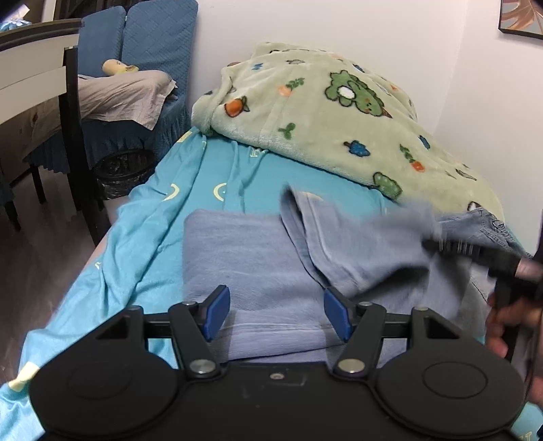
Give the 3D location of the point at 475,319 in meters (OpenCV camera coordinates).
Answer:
(0.260, 0.114, 0.242)

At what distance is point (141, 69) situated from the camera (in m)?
0.813

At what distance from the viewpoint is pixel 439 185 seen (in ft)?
1.664

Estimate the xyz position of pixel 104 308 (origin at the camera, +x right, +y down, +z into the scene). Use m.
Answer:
(-0.171, 0.075, 0.199)

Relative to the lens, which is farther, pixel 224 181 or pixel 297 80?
pixel 297 80

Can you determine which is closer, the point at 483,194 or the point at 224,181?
the point at 224,181

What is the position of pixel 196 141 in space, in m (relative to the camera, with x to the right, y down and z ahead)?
(-0.188, -0.211, 0.542)

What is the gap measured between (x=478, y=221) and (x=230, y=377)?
1.822 ft

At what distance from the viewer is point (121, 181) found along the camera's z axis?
25.09 inches

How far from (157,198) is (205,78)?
89.3cm

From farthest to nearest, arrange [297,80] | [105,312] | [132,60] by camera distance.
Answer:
[132,60] > [297,80] > [105,312]

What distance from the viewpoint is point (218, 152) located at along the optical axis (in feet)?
1.715

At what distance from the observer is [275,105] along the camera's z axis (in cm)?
54.0

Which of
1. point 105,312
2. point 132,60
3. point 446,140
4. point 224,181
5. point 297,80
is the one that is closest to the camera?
point 105,312

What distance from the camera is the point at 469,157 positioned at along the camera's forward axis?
821 millimetres

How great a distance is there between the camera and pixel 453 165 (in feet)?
2.071

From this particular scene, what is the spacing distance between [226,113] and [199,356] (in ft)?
1.852

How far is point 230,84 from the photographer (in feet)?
1.828

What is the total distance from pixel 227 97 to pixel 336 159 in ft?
0.991

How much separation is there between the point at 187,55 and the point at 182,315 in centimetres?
113.2

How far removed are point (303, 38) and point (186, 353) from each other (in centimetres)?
117.9

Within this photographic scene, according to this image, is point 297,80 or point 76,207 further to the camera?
point 76,207

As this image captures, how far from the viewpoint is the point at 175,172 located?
0.436m
